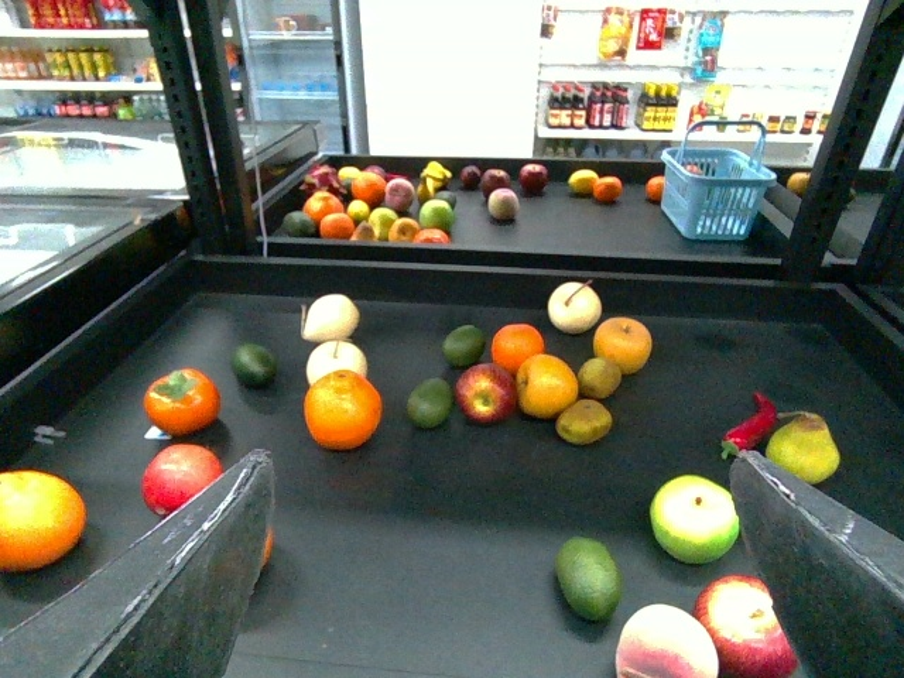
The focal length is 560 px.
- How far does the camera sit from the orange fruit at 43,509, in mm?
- Roughly 536 millimetres.
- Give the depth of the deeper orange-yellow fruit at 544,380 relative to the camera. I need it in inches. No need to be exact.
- Somewhere near 29 inches.
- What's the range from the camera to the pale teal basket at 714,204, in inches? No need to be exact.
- Maybe 53 inches.
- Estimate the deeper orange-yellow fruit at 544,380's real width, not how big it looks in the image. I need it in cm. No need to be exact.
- About 8 centimetres, judging by the image.
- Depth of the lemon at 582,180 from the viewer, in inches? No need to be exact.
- Looks like 66 inches.
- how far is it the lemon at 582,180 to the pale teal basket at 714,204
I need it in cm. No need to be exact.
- roughly 43 centimetres
